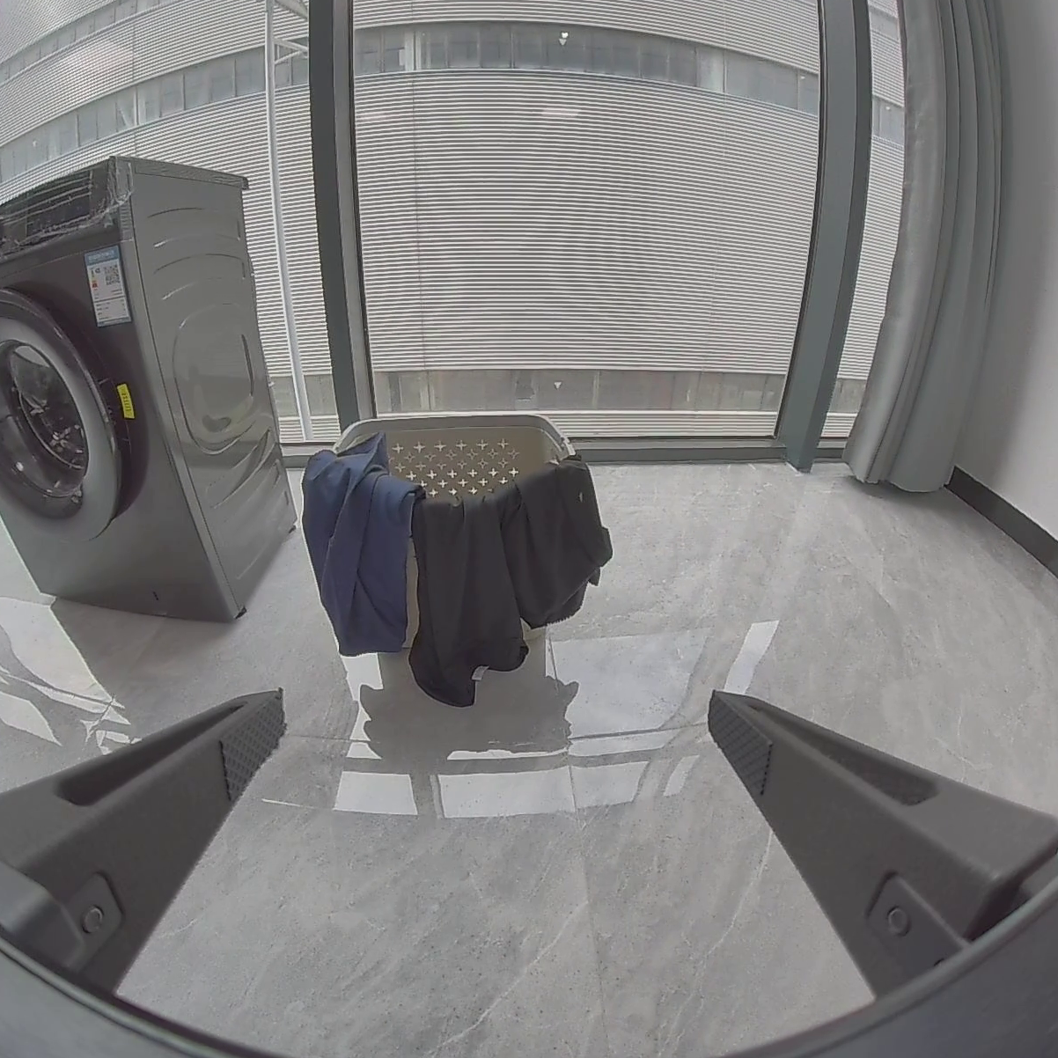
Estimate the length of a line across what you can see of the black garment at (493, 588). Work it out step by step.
Real size ≈ 28.9 cm
Edges: (419, 609), (610, 556)
Apparent size = √((610 − 419)² + (609 − 556)²) = 198 px
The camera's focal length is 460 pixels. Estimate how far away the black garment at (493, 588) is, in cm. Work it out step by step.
Distance from the camera = focal length × real size ÷ apparent size = 460 × 28.9 ÷ 198 = 67.1 cm
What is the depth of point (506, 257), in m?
1.26
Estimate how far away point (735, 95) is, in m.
1.02
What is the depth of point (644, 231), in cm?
122.3
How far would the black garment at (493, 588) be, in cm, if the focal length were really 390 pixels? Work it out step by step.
Distance from the camera = focal length × real size ÷ apparent size = 390 × 28.9 ÷ 198 = 56.9 cm
